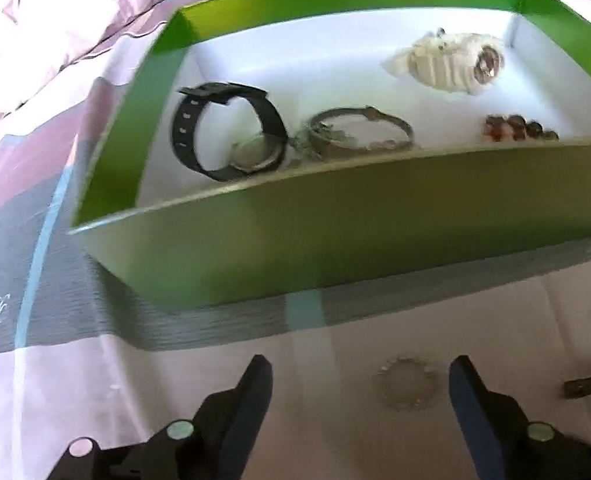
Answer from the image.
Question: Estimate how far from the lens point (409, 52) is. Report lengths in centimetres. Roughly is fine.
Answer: 22

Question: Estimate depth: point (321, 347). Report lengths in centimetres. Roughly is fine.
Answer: 14

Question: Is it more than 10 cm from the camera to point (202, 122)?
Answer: yes

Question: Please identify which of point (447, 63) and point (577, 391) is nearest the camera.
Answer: point (577, 391)

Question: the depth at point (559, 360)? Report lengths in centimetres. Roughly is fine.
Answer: 11

